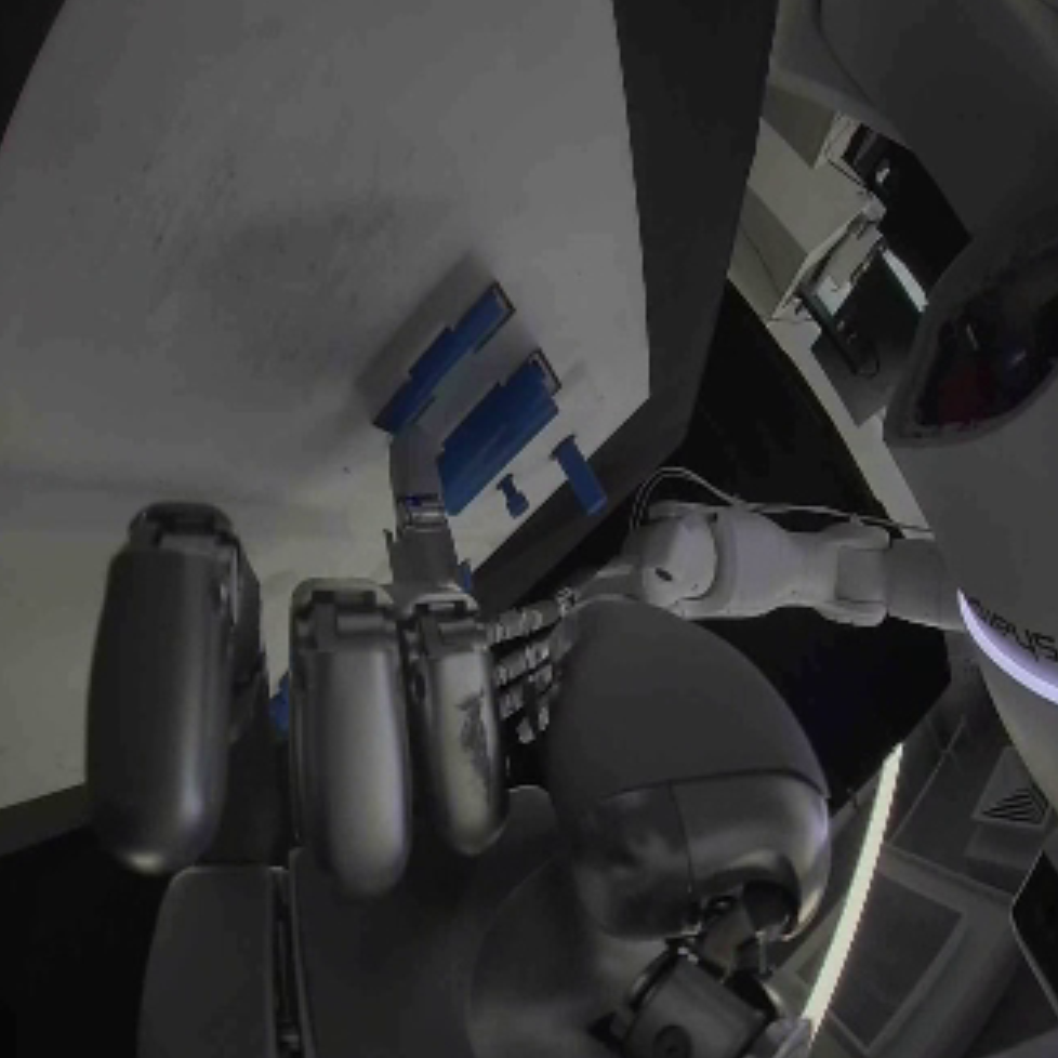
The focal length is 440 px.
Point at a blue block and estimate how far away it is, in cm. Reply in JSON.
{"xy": [491, 306], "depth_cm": 14.4}
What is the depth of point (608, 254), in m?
0.190
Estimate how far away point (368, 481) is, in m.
0.196
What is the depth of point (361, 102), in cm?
7.9
